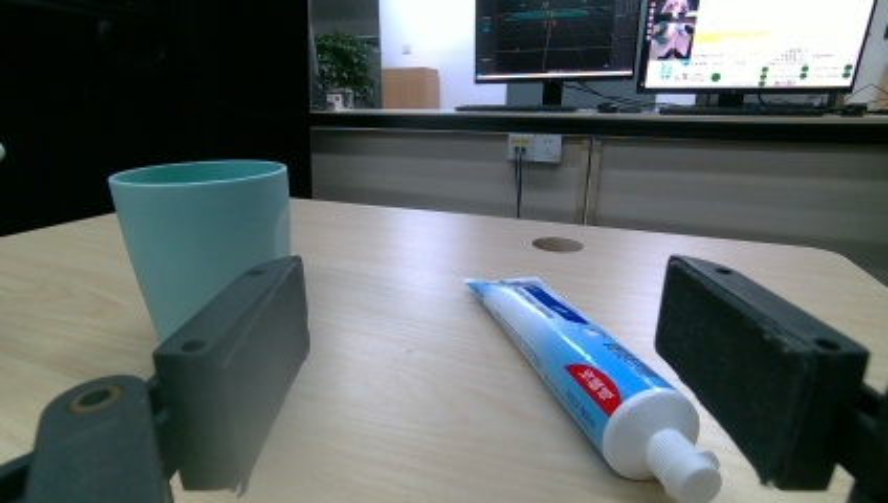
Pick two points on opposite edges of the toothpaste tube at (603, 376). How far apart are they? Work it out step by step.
True size: about 3.5 cm
Endpoints: (570, 409), (630, 350)
Size in the image = sqrt((630 - 570)^2 + (409 - 350)^2) = 84 px
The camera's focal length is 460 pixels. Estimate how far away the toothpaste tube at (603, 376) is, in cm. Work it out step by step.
Depth = focal length * true size / size in the image = 460 * 3.5 / 84 = 19.2 cm
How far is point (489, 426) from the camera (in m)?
0.197
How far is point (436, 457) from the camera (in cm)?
18.1
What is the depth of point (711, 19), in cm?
139.2
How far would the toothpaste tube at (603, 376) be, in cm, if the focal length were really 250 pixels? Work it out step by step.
Depth = focal length * true size / size in the image = 250 * 3.5 / 84 = 10.4 cm
